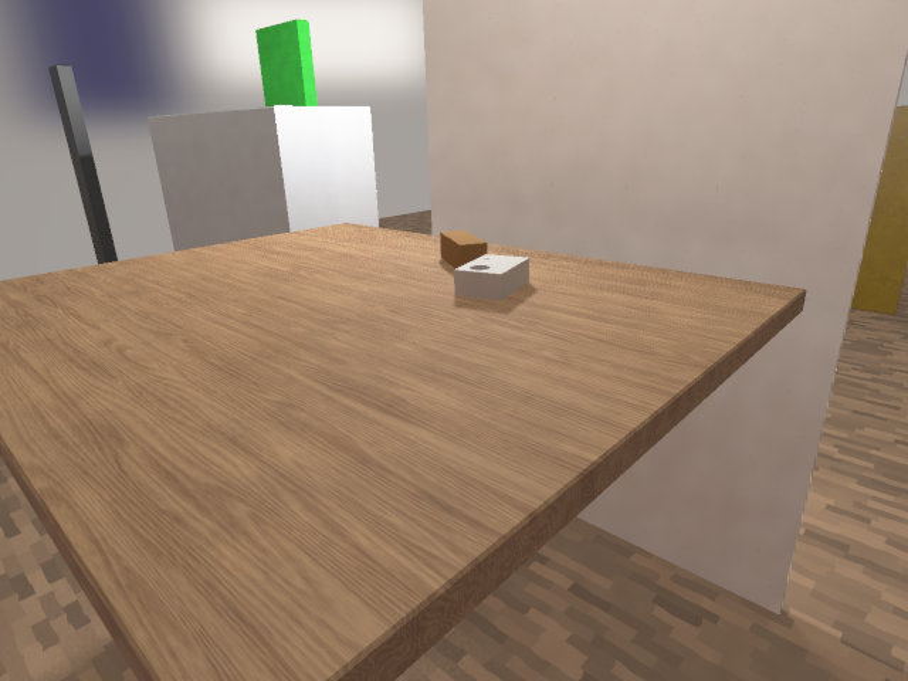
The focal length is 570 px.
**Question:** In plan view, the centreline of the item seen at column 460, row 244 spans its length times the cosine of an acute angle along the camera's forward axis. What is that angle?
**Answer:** 15 deg

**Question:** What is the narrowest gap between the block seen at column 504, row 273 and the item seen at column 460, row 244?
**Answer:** 34 millimeters

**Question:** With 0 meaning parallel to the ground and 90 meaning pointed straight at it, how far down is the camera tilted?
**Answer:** 21 deg

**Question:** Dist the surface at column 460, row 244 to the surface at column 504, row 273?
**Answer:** 142 millimeters

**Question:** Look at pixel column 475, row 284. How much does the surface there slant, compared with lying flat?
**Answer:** 90 deg

